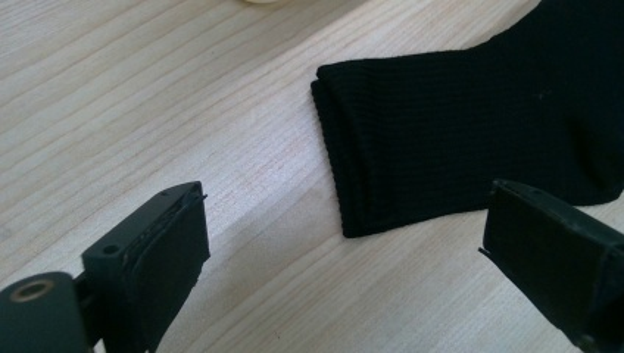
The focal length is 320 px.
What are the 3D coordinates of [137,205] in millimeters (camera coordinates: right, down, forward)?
(-74, 12, 135)

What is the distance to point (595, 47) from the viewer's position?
169mm

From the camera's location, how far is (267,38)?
0.512ft

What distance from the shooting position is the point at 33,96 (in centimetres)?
13.9

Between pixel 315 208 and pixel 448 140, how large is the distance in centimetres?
7.0

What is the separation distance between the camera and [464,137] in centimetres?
15.2

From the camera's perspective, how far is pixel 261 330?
0.423 ft

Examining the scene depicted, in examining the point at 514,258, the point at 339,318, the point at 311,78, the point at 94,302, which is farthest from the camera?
the point at 311,78

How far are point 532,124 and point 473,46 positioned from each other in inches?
1.97

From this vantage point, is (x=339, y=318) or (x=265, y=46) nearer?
(x=339, y=318)

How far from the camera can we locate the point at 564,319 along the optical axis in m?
0.069

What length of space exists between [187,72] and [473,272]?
0.521 feet

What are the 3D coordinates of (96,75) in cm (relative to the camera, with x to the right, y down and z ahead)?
(-9.8, -4.6, 14.4)

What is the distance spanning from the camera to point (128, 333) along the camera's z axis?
0.199 feet

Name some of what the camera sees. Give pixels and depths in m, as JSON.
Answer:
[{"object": "ribbed cuff", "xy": [455, 138], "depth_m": 0.151}]

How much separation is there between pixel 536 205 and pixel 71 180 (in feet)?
0.544

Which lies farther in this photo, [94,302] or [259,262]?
[259,262]

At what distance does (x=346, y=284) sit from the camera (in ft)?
0.445
